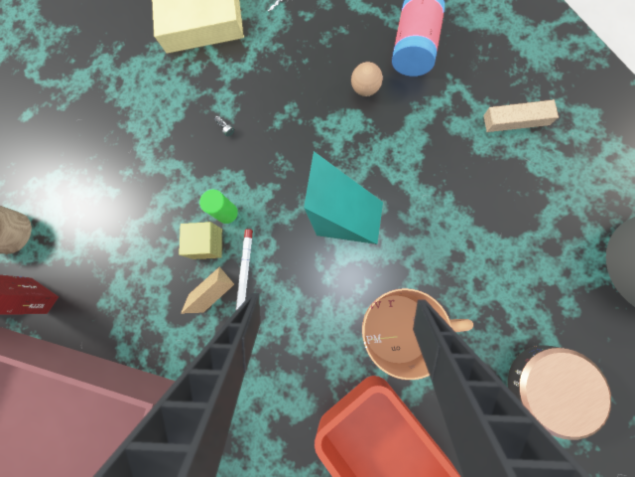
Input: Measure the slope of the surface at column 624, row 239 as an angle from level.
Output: 88°.
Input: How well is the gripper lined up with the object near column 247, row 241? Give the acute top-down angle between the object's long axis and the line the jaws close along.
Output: 88°.
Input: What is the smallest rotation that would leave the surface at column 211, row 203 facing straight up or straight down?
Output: 0°.
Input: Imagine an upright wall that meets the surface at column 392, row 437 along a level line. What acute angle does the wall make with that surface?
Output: 90°.
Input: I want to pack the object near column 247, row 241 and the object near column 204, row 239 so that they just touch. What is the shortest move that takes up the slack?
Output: 28 mm.
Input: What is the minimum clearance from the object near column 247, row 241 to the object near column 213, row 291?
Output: 7 mm.
